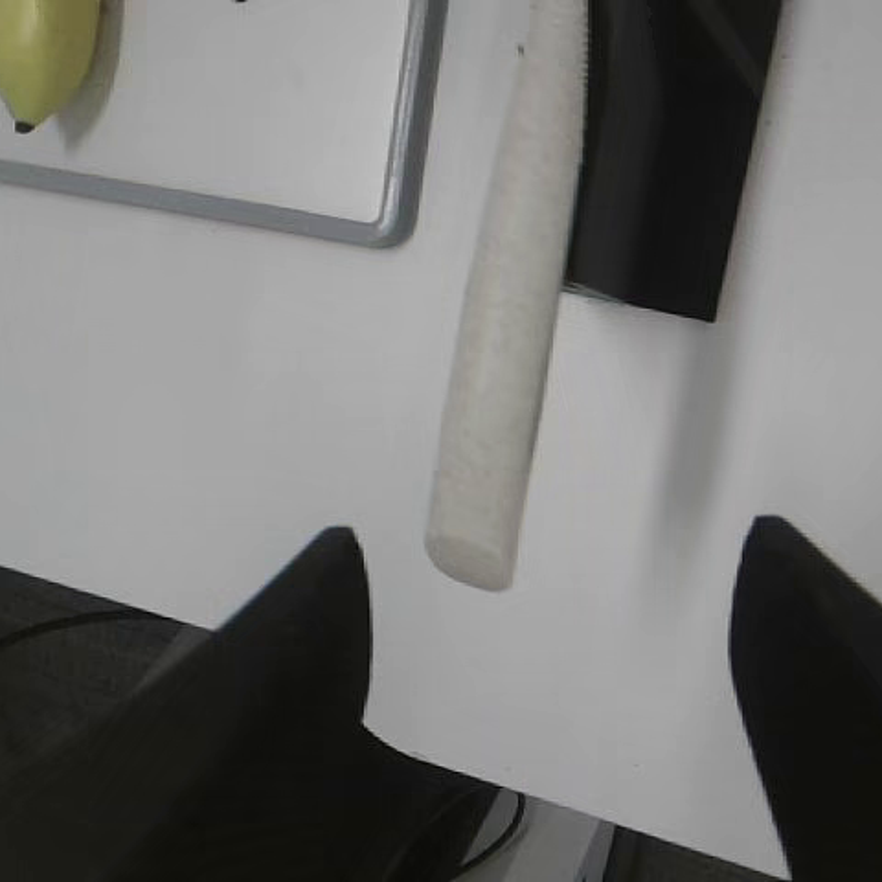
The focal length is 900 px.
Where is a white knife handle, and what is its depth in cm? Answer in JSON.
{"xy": [515, 276], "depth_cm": 18.3}
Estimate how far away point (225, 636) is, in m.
0.089
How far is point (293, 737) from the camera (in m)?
0.090
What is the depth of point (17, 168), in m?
0.358
